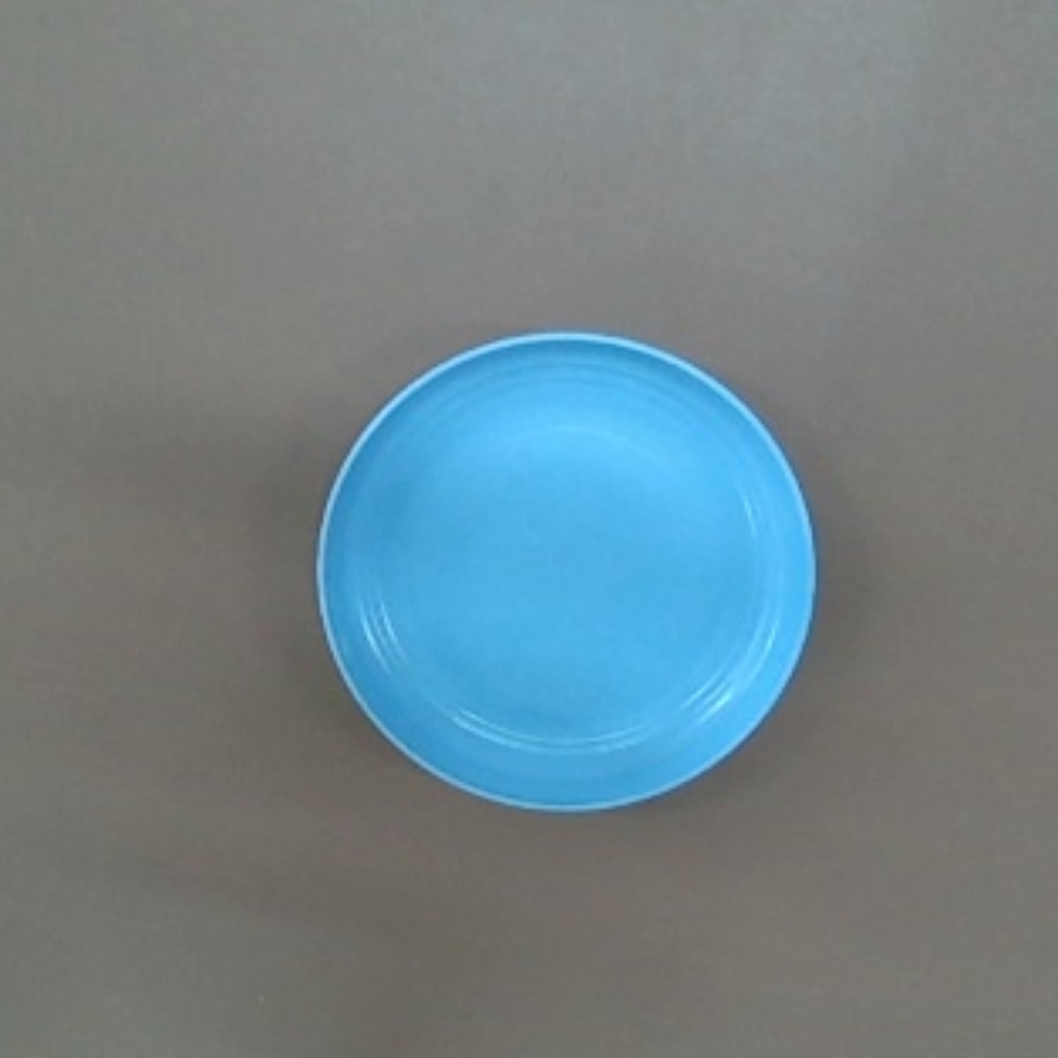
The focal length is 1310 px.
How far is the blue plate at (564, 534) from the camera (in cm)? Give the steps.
Actual size ~ 19.5 cm
Edge pixels: (321, 572), (813, 572)
Size in the image = 813 - 321 = 492 px
Depth = focal length * actual size / size in the image = 1310 * 19.5 / 492 = 51.9 cm
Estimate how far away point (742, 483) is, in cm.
51.8
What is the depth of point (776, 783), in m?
0.57
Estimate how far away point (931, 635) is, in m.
0.55
